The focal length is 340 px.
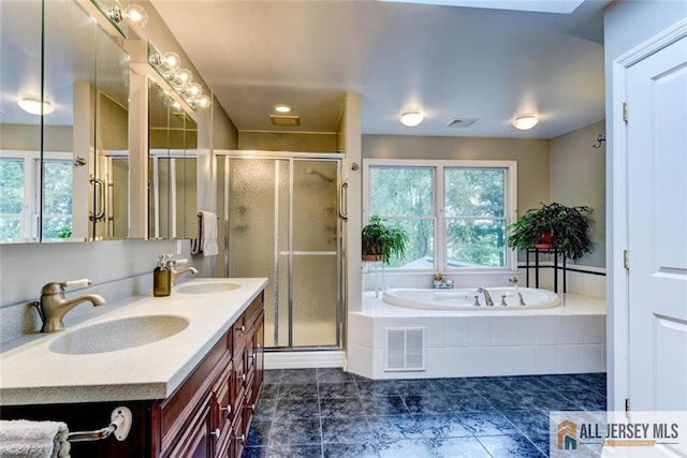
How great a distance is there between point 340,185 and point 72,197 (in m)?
2.18

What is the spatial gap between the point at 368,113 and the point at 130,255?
8.62 feet

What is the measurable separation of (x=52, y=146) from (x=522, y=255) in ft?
15.3

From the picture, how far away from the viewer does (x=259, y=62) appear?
2480 mm

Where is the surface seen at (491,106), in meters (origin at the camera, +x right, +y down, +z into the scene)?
(1.45, -1.20, 3.36)

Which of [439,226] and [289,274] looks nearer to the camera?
[289,274]

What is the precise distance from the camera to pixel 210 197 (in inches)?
115

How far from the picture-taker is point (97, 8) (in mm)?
1322

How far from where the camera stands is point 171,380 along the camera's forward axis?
77 cm

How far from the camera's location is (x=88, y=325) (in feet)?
3.75

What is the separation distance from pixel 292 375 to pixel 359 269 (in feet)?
3.50

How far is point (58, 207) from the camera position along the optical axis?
1125mm

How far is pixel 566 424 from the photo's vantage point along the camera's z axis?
2199 mm

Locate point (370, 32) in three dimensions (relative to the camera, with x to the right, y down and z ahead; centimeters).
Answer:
(17, -121, 210)

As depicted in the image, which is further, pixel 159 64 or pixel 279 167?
pixel 279 167

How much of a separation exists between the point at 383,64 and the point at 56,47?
195 cm

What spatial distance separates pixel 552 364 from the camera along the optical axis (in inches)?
115

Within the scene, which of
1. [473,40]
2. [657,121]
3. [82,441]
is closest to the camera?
[82,441]

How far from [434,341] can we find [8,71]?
289 cm

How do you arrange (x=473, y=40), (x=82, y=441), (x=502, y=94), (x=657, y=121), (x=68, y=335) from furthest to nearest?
(x=502, y=94), (x=473, y=40), (x=657, y=121), (x=68, y=335), (x=82, y=441)

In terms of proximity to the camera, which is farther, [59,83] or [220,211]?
[220,211]

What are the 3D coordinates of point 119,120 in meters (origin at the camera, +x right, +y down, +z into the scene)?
(-0.97, -0.47, 1.48)

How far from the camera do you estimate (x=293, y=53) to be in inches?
92.2
